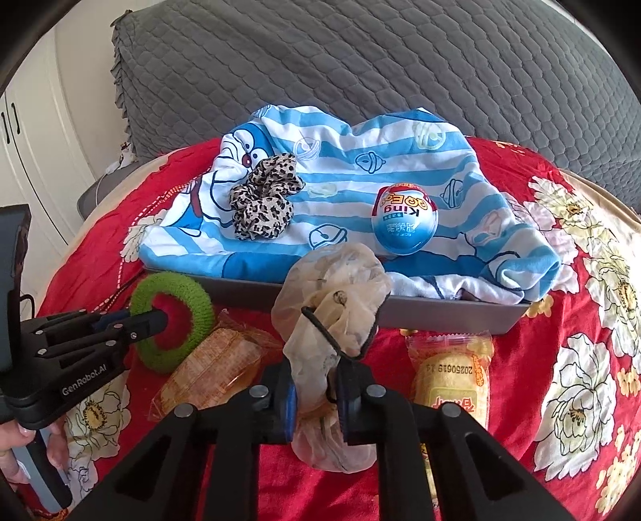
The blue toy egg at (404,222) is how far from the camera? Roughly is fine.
16 cm
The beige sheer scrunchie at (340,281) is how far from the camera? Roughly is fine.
10 cm
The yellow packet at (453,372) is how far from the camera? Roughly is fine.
11 cm
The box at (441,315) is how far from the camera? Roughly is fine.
13 cm
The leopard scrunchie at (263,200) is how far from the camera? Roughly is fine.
21 cm
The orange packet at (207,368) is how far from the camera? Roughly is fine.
13 cm
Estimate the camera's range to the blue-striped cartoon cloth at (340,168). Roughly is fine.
28 cm
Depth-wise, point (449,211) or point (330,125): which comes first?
Point (449,211)
